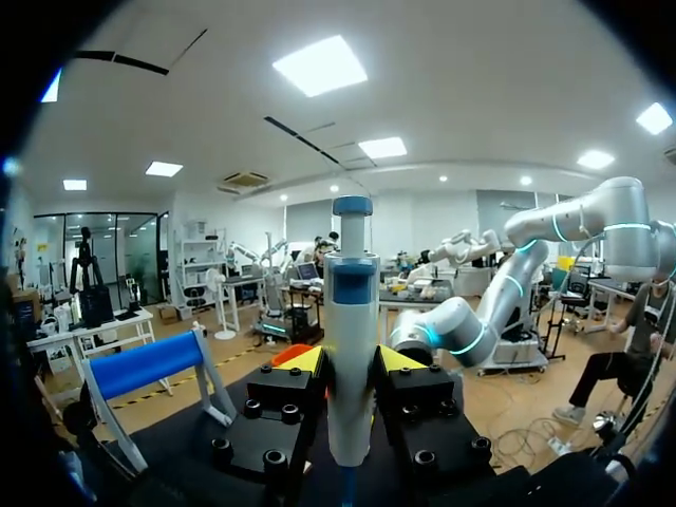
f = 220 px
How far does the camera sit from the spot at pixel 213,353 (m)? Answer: Looks like 2.183 metres.
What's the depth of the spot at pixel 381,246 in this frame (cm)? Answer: Maybe 526.4 centimetres.
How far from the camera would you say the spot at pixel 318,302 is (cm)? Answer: The spot at pixel 318,302 sits about 317.1 centimetres away.
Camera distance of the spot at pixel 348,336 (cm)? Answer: That's 8.9 centimetres.
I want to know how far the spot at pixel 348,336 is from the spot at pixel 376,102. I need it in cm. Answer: The distance is about 240.7 centimetres.
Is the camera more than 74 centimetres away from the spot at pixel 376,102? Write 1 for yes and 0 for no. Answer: 1
